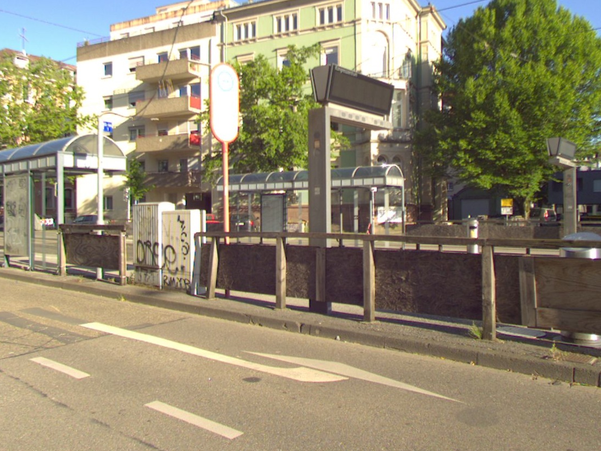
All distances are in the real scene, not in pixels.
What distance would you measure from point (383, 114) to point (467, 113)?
25349 mm

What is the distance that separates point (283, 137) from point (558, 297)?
25.6 meters

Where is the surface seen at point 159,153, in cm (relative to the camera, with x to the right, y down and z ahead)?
(-1092, -543, 4177)

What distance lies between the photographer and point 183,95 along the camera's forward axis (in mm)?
43111

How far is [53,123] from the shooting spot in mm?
42783

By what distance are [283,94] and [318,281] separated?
2639 cm

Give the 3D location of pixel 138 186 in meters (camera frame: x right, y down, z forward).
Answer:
(-11.67, -2.75, 38.70)

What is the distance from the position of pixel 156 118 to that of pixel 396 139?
19157 mm

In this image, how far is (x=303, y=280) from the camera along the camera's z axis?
721 cm

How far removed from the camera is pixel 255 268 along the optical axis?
25.7 feet

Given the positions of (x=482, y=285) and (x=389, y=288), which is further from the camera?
(x=389, y=288)

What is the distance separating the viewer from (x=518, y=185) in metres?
31.3

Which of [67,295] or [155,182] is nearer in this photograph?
[67,295]

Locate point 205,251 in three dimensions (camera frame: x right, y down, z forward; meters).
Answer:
(-1.51, 0.40, 8.60)

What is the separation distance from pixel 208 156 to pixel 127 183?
8.06 meters

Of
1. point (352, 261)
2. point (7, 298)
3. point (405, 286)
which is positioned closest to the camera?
point (405, 286)

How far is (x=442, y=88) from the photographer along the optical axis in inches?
1425

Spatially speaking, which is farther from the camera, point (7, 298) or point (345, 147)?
point (345, 147)

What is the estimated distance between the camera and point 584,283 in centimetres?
509

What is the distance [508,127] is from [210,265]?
24387 mm

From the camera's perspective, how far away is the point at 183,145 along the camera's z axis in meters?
39.9

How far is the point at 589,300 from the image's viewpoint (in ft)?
16.7

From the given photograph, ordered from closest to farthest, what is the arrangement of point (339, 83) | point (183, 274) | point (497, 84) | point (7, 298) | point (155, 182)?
point (339, 83)
point (183, 274)
point (7, 298)
point (497, 84)
point (155, 182)
